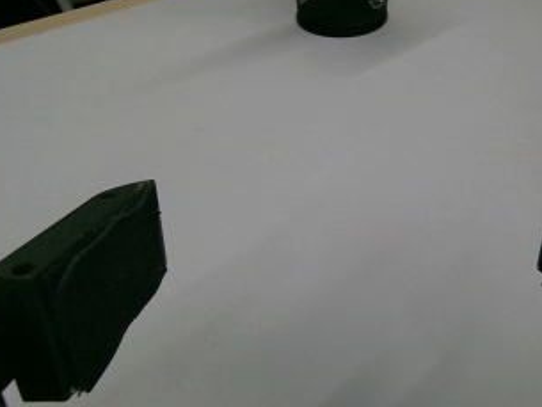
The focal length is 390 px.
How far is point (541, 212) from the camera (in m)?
0.20
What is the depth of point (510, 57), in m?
0.30
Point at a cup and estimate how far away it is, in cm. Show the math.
Location: (340, 7)
Endpoints: (297, 8), (386, 8)
Apparent size = 386 - 297 = 89 px
Actual size ≈ 7.6 cm
Distance from the camera = focal length · actual size / apparent size = 390 · 7.6 / 89 = 33.3 cm
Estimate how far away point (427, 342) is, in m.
0.15
